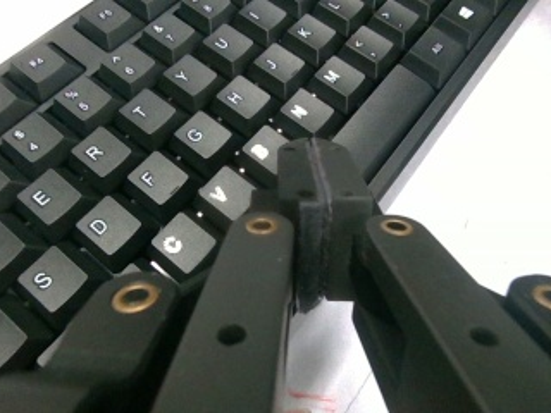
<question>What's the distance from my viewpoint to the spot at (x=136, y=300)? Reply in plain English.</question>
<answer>6.2 centimetres, roughly.</answer>
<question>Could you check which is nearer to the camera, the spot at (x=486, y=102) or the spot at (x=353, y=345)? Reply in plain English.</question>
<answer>The spot at (x=353, y=345) is the nearer one.</answer>
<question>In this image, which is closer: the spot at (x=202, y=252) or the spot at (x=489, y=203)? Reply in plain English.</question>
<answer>The spot at (x=202, y=252) is closest.</answer>
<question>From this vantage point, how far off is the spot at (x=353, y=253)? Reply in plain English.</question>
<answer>Depth: 8.4 centimetres.</answer>
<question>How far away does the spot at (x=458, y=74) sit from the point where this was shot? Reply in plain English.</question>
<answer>Approximately 13.5 centimetres.</answer>
